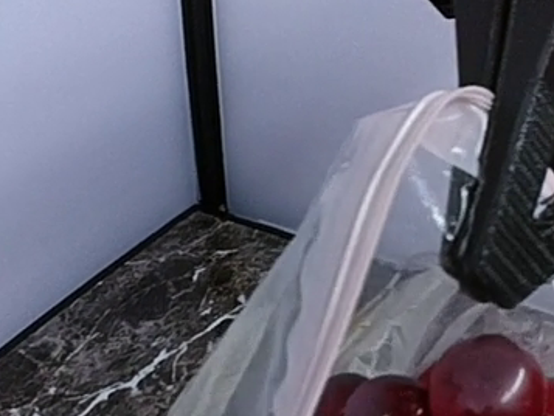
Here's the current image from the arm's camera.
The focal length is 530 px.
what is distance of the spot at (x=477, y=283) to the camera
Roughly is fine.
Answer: Looks like 9 cm.
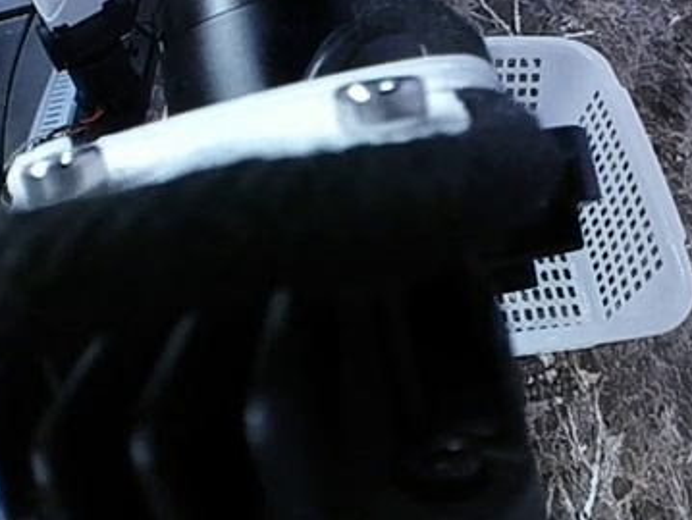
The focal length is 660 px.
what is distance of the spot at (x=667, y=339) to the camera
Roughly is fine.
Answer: Looks like 46 cm.
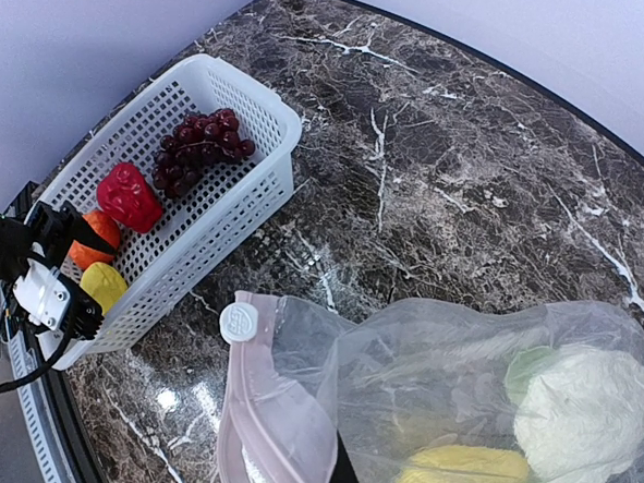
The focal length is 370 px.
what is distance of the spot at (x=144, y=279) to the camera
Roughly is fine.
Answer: Looks like 29 cm.
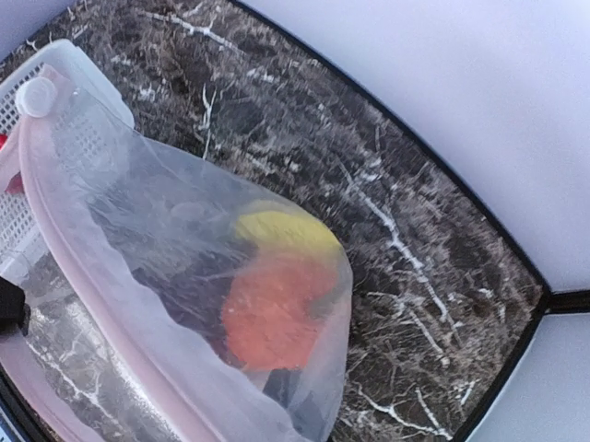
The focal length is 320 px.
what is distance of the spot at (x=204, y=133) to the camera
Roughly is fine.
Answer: Looks like 42 cm.
